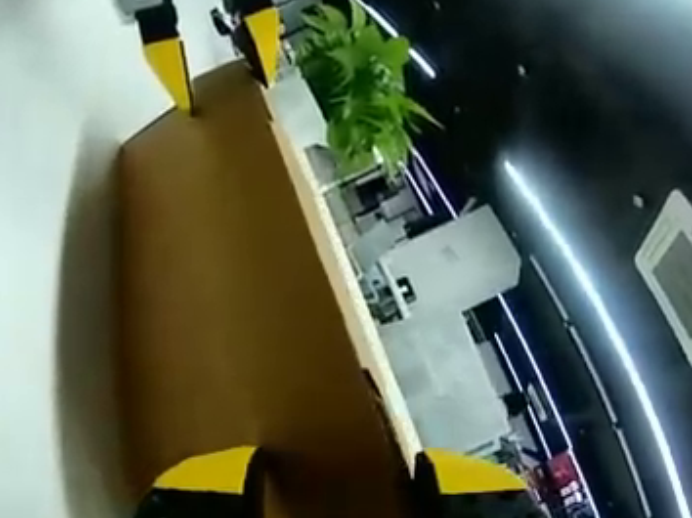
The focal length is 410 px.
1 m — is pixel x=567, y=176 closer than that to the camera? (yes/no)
No

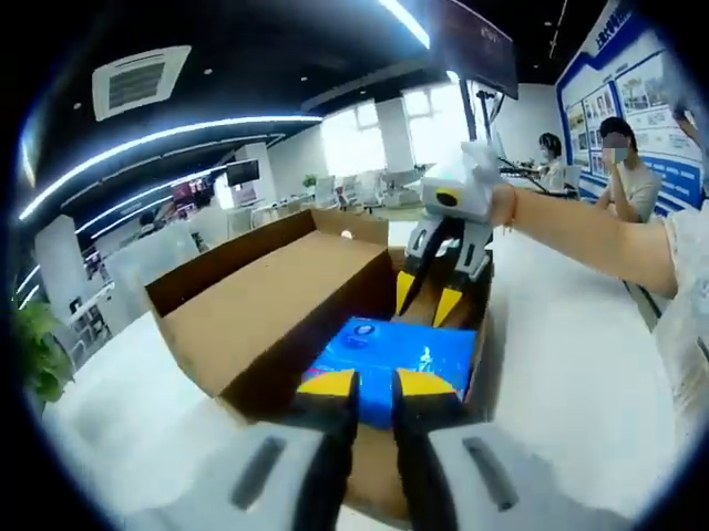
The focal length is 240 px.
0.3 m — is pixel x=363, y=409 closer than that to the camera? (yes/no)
Yes

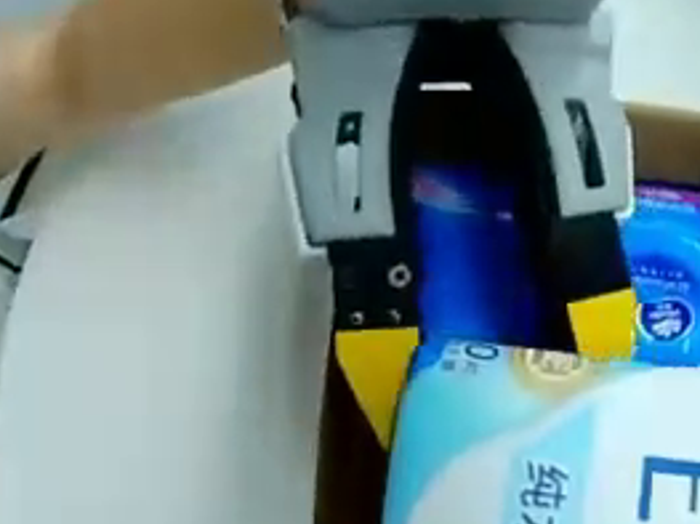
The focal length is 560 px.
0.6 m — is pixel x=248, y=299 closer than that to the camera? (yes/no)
Yes

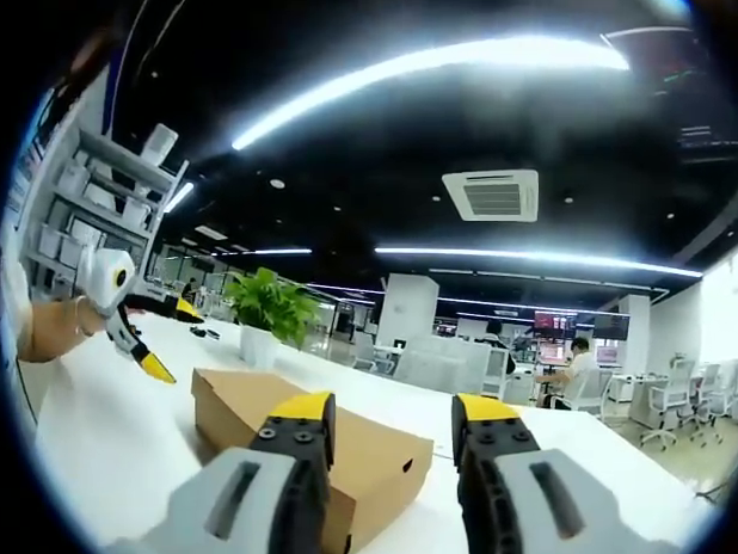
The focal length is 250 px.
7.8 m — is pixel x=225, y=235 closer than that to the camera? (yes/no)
Yes

